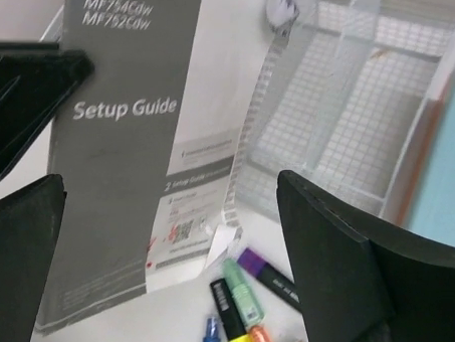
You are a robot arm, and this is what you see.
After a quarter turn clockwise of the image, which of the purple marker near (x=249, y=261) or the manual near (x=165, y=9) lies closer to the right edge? the manual
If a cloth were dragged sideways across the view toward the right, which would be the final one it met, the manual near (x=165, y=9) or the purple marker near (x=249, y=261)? the purple marker
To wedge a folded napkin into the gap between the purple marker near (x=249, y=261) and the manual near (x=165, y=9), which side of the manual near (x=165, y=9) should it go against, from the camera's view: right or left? right
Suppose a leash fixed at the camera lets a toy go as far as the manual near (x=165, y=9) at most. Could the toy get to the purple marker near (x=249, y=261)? no
